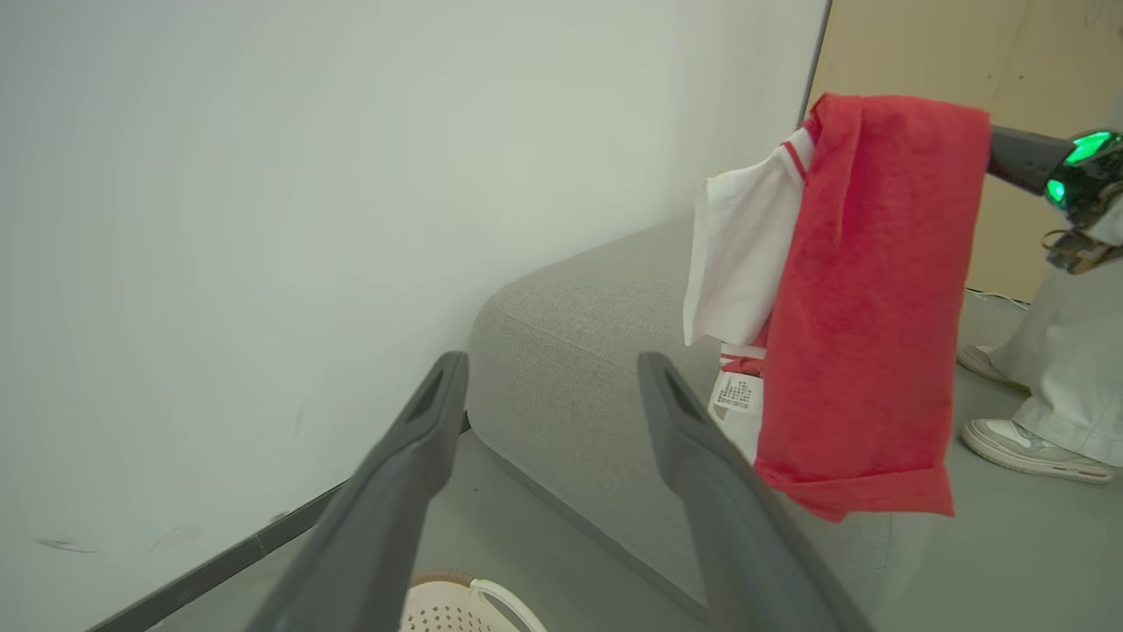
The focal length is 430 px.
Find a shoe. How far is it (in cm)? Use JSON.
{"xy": [996, 437], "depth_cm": 75.1}
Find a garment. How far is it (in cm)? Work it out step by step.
Pixel: (860, 362)
Edges: (850, 510), (893, 96)
Apparent size = sqrt((893 - 850)**2 + (510 - 96)**2) = 416 px
Actual size ~ 21.7 cm
Depth = focal length * actual size / apparent size = 430 * 21.7 / 416 = 22.4 cm
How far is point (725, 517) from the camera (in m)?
0.068
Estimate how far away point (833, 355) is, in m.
0.220
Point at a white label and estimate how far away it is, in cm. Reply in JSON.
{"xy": [739, 389], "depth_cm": 26.7}
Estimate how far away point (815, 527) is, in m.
0.342
